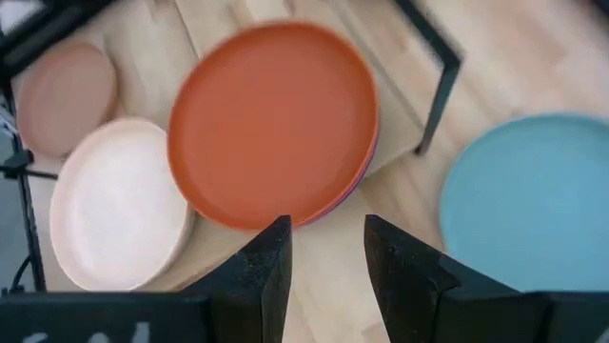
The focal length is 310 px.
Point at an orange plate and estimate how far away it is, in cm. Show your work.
Pixel: (276, 120)
Opposite edges: (168, 125), (377, 125)
Apparent size = 377 - 168 = 209 px
True size: about 19.9 cm
Depth = focal length * true size / apparent size = 310 * 19.9 / 209 = 29.5 cm
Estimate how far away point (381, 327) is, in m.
0.30
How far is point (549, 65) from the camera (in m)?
0.31
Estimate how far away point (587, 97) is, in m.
0.29
